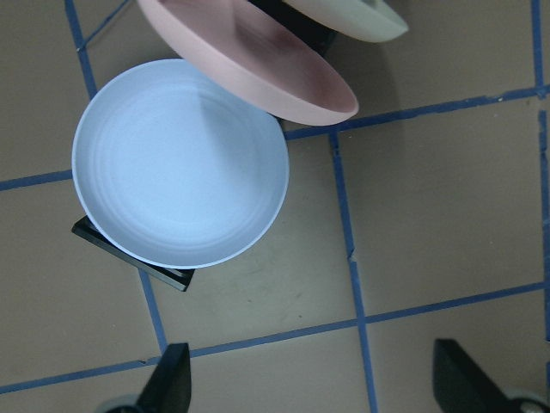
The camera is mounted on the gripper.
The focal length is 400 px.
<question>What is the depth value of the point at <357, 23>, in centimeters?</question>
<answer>26.7 centimeters.</answer>
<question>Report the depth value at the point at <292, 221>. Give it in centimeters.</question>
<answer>I'd estimate 46.0 centimeters.</answer>
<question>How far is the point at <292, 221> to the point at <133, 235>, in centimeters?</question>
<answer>It comes to 17.3 centimeters.</answer>
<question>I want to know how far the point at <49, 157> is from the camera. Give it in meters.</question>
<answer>0.423 meters, roughly.</answer>
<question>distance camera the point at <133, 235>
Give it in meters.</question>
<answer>Its depth is about 0.389 meters.</answer>
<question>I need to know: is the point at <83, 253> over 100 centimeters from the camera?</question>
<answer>Nope.</answer>
